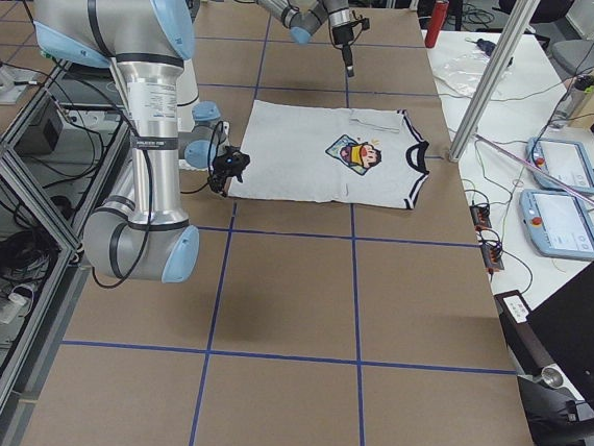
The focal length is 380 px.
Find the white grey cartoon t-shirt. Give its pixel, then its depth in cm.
(289, 151), 146.6 cm
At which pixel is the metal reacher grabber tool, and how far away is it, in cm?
(522, 160), 155.0 cm
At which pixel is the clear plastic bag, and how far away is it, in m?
(464, 72), 1.969 m
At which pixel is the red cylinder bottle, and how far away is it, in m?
(438, 17), 1.980 m
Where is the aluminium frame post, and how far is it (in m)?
(495, 74), 1.141 m
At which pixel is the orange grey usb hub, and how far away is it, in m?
(480, 216), 1.380 m
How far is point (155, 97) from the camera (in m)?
0.673
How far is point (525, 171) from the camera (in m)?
1.554
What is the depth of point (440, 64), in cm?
200.9
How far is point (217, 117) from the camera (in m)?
1.079
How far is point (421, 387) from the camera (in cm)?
97.4
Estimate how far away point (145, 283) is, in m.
1.141
